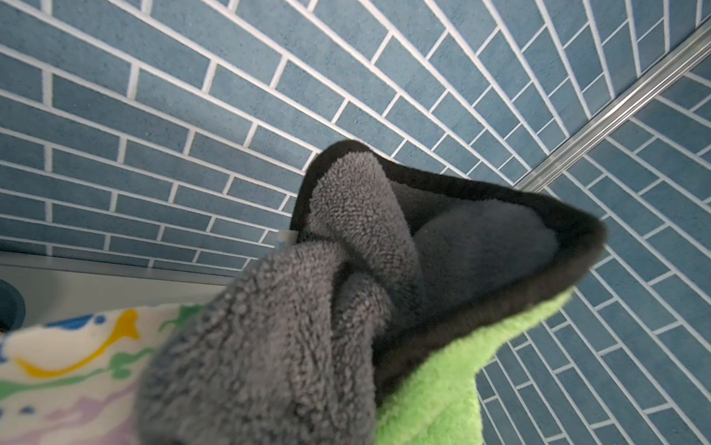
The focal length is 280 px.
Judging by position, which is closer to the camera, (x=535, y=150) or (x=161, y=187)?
(x=161, y=187)

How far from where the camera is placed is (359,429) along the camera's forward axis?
0.169 feet

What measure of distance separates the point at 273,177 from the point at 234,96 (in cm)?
12.4

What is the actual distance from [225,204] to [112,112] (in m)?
0.171

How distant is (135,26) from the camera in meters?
0.241

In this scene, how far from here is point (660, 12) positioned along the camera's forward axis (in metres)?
0.454

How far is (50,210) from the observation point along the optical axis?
321mm

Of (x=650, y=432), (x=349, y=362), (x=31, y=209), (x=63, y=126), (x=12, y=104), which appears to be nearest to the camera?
(x=349, y=362)

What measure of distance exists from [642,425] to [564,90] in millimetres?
534

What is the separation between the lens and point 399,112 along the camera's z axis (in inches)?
16.24

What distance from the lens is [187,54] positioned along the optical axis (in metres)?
0.270

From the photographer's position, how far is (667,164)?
51.3 cm

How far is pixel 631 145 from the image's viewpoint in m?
0.552

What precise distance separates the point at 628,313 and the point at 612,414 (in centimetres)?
16.7

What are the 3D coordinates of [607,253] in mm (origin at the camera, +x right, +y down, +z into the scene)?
(470, 56, 541)

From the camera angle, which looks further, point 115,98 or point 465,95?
point 465,95

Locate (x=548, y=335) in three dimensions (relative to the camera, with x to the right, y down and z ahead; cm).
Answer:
(39.4, 21.9, 57.7)

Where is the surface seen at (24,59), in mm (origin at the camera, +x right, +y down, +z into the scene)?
(-278, -128, 226)

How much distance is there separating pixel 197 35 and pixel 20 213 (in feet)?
0.968

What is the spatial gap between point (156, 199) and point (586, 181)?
0.771 m

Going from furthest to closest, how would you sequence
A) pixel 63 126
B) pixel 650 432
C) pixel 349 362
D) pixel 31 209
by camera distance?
pixel 650 432
pixel 31 209
pixel 63 126
pixel 349 362

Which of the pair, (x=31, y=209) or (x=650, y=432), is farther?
(x=650, y=432)

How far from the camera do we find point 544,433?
54.4cm
